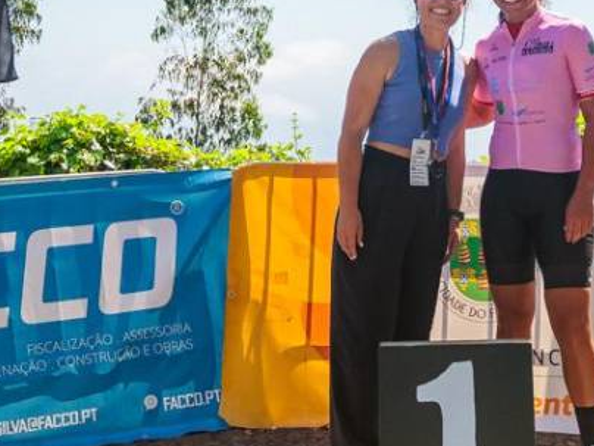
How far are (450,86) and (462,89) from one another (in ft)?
0.28

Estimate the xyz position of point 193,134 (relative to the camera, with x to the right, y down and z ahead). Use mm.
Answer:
(-3027, -2646, 39118)

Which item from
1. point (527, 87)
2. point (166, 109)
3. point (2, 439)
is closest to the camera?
point (527, 87)

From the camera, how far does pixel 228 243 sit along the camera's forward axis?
6399mm

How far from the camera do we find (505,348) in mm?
4110

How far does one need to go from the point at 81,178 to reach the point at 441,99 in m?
1.97

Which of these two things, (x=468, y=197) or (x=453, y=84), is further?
(x=468, y=197)

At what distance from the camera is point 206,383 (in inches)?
249

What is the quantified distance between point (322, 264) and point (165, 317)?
31.1 inches

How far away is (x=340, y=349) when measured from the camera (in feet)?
16.9

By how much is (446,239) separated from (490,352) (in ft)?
3.53

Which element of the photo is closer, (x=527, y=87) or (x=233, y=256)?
(x=527, y=87)

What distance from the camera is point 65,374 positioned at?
239 inches

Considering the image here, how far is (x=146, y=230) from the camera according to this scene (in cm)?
623

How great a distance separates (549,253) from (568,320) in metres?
0.28

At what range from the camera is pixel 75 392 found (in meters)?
6.07

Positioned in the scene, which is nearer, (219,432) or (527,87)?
(527,87)

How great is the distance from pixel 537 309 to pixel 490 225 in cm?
149

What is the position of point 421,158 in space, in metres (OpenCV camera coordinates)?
(0.47, -0.25, 4.90)

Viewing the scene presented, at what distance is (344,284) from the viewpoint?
16.7ft

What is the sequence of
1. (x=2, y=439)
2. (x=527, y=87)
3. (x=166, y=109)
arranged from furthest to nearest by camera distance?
(x=166, y=109) > (x=2, y=439) > (x=527, y=87)

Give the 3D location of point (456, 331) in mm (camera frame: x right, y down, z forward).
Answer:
(820, 554, 6614)

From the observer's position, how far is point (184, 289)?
6328mm
